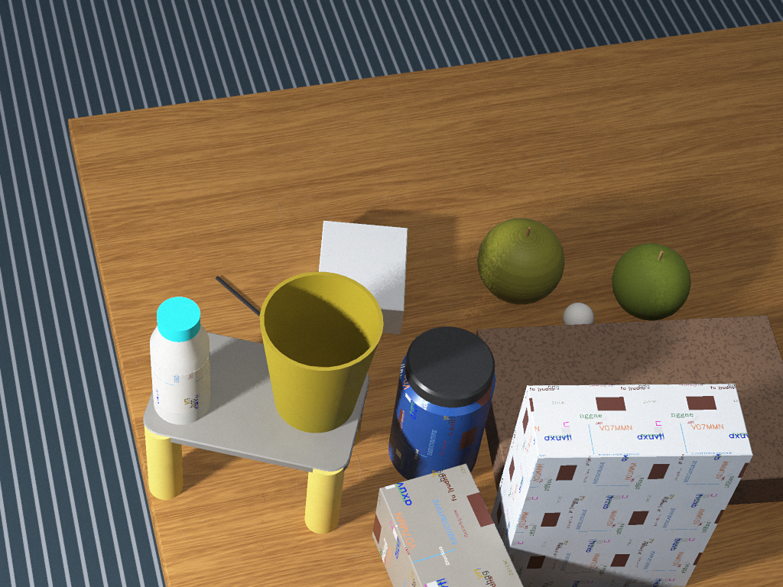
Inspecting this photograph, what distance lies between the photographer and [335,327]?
3.738 feet

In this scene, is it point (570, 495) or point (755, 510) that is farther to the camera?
point (755, 510)

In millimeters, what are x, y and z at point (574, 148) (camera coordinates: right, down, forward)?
(177, -140, 1469)

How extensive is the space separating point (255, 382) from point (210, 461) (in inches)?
3.82

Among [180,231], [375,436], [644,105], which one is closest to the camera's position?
[375,436]

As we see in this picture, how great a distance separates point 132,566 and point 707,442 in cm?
112.5

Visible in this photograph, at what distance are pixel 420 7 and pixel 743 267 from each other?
1.415 meters

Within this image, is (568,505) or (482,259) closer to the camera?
(568,505)

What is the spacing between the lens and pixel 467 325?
1.326 meters

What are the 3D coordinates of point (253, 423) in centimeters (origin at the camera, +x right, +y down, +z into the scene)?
(-10.3, 9.7, 113.9)

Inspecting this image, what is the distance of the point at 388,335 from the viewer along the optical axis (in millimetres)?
1312

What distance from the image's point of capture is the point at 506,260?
1296 millimetres

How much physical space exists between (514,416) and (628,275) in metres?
0.177

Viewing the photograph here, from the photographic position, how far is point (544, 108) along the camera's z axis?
1.499m

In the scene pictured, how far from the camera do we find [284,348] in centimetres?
114.0

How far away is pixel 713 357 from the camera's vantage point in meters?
1.277

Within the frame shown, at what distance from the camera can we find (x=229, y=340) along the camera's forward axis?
118.4 centimetres
